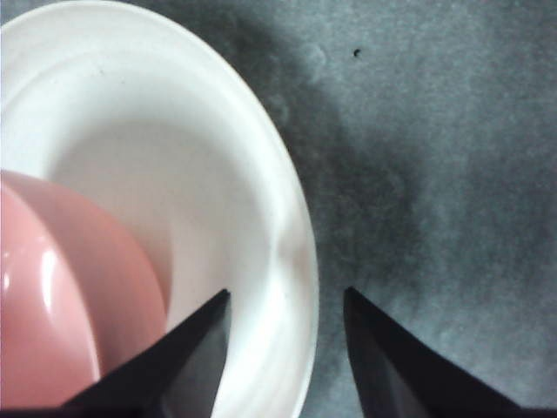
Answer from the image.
Measure the straight-line distance from the spot at (429, 179) to the bowl near (61, 295). Give it in centimeters.
15.9 centimeters
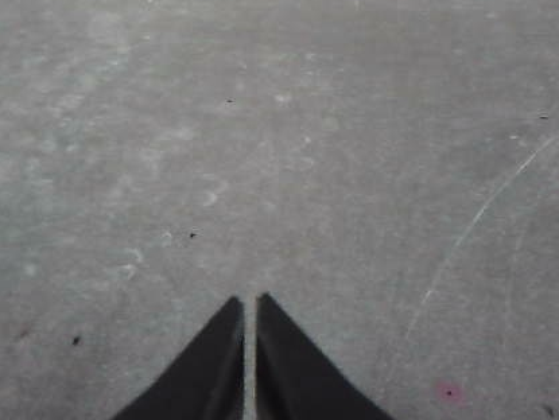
Measure the straight-line distance from the spot at (415, 205) to the spot at (94, 354). Give it in centimeters.
19.5 centimeters
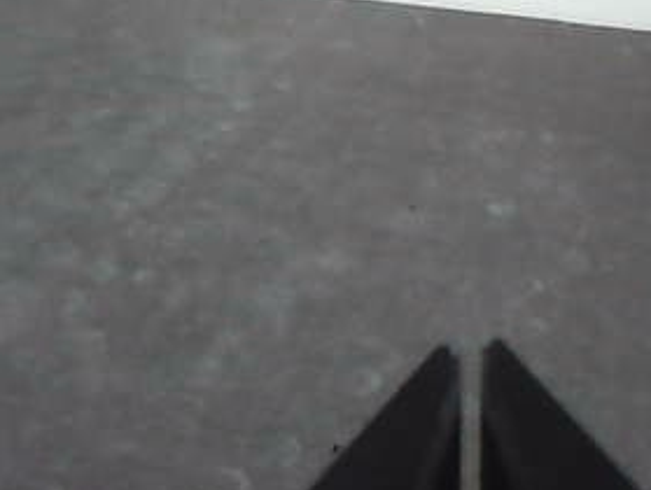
Measure the straight-line distance from the spot at (442, 458) to the spot at (346, 318). Give it in centimeters.
31.4 centimeters
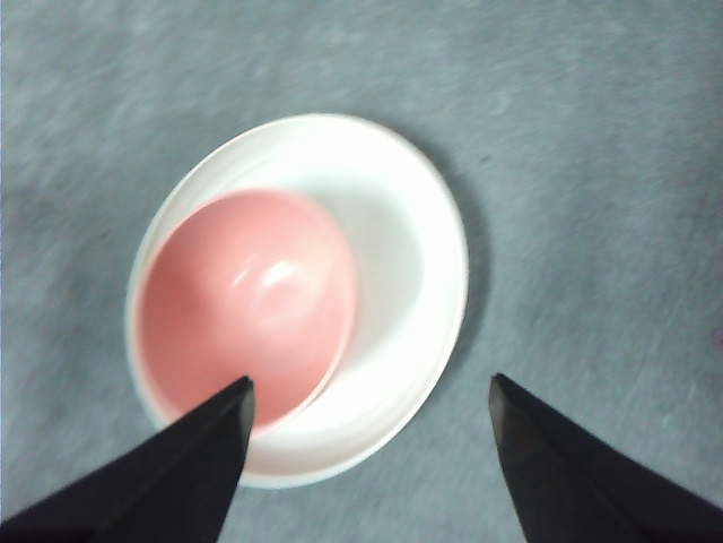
Measure the straight-line distance from the plate near (411, 250) to the spot at (458, 339). Give it in centimeters.
5.5 centimeters
